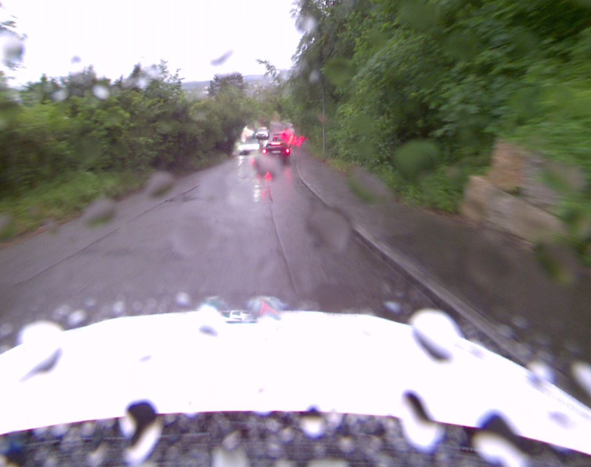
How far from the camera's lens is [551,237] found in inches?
209

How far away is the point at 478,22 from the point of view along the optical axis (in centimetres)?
789

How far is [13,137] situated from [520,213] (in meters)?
8.72

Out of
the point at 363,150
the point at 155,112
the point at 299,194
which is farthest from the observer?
the point at 155,112

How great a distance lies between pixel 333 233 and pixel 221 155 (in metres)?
24.1

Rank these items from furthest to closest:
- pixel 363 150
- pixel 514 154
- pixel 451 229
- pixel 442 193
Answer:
1. pixel 363 150
2. pixel 442 193
3. pixel 451 229
4. pixel 514 154

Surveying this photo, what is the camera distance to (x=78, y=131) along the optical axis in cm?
1128

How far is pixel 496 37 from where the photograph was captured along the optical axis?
765 cm

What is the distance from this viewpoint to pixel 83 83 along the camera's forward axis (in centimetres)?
1557

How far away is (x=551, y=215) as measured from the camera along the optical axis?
5.42 meters

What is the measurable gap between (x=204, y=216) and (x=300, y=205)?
8.59 feet

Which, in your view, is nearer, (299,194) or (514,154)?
(514,154)

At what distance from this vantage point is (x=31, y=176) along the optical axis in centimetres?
856

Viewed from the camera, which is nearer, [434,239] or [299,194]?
[434,239]

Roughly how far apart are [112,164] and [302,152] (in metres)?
25.3

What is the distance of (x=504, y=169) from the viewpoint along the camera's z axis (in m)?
6.46

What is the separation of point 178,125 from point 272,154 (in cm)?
1019

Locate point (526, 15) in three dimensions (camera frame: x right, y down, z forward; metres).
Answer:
(4.05, -3.84, 7.79)

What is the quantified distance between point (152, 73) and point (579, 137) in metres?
16.2

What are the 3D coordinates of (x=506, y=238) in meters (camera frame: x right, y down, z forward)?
(2.55, 0.00, 5.96)

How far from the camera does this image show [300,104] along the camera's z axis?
1709 inches

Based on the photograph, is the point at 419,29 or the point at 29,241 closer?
the point at 29,241

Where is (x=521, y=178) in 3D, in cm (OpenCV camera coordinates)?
(285, -76, 605)
